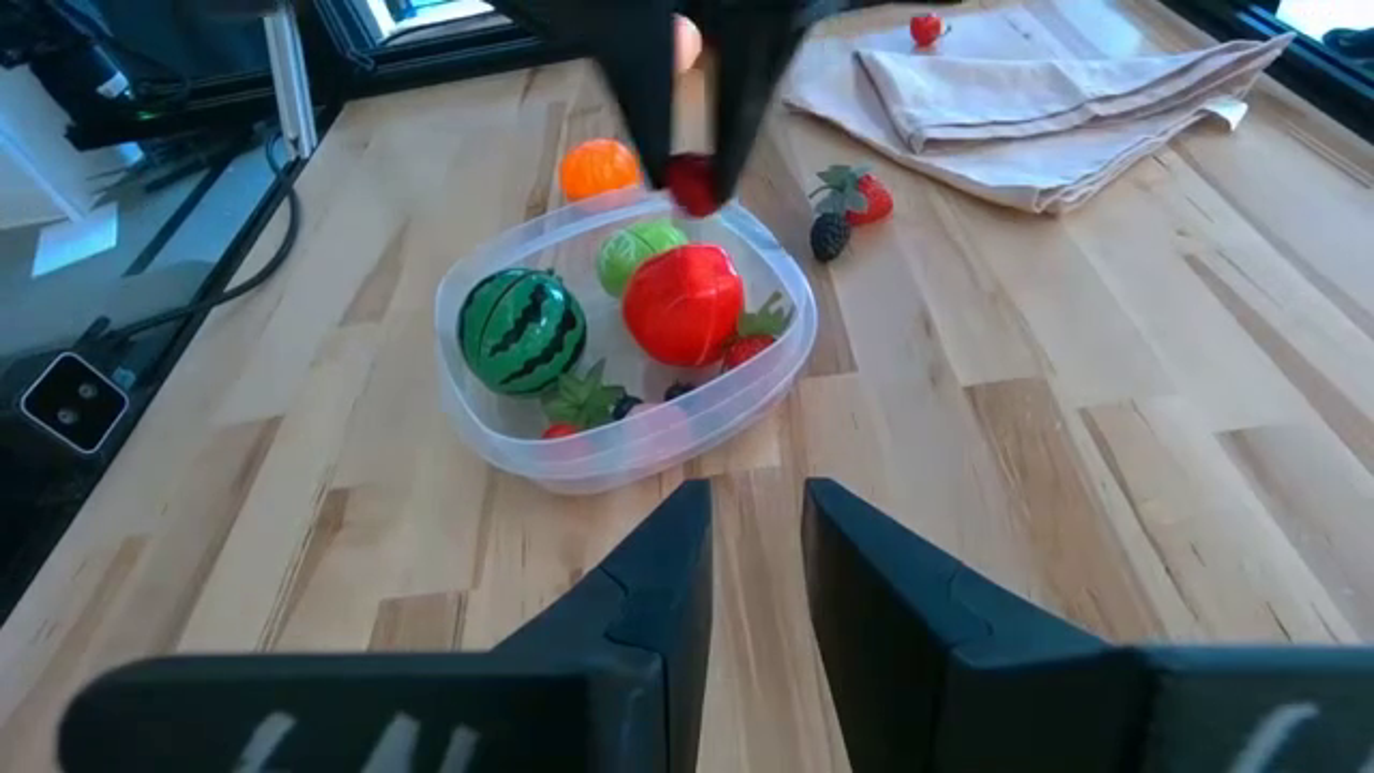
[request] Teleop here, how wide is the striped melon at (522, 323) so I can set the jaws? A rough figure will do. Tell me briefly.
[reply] Somewhere near 6 cm.
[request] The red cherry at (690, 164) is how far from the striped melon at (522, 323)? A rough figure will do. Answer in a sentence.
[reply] My estimate is 10 cm.
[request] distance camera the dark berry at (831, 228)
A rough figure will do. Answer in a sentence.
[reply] I'd say 38 cm.
